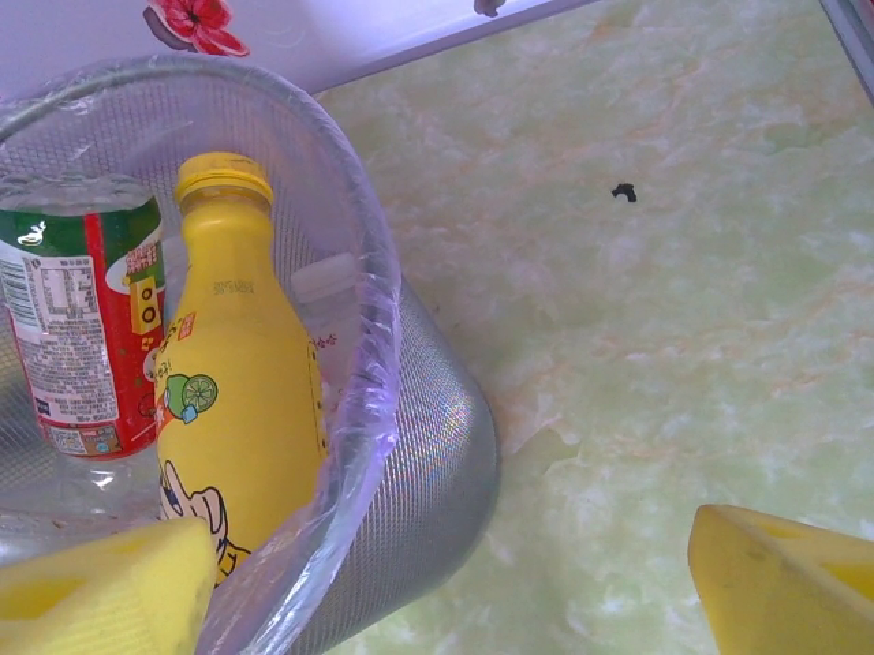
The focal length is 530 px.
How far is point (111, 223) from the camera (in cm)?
20.6
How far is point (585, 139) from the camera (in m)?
0.47
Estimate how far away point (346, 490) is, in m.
0.12
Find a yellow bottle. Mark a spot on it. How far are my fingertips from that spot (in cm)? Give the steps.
Where the fingertips would meet: at (450, 536), depth ≈ 9.3 cm
Yellow bottle: at (238, 382), depth ≈ 20.0 cm
Forward = object depth - fingertip depth = 20.0 - 9.3 = 10.7 cm
Right of the fingertips ≈ -7.8 cm
Down from the fingertips ≈ -1.6 cm
Total distance = sqrt(forward^2 + right^2 + down^2) = sqrt(10.7^2 + (-7.8)^2 + (-1.6)^2) = 13.3 cm
